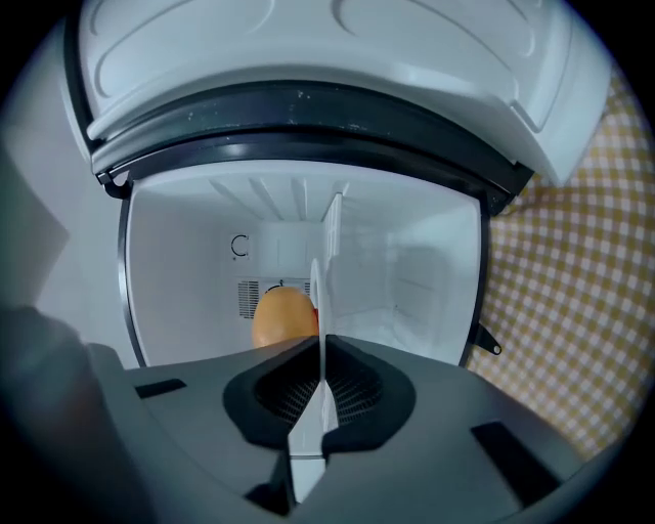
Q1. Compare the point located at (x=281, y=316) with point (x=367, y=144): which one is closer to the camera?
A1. point (x=367, y=144)

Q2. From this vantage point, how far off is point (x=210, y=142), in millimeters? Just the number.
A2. 78

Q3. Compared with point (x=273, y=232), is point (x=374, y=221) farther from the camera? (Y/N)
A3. N.

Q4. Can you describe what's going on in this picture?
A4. A gripper is reaching over an open container with a white interior and a dark rim, split by an upright white divider. A rounded orange-tan object sits inside next to the divider, partly hidden by the gripper. A yellow and white checked cloth lies to the right.

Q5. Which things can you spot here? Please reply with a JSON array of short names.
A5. ["open container with white interior", "lid", "white divider", "rounded orange-tan object", "checked cloth", "gripper"]

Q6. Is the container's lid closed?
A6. No, the lid is open.

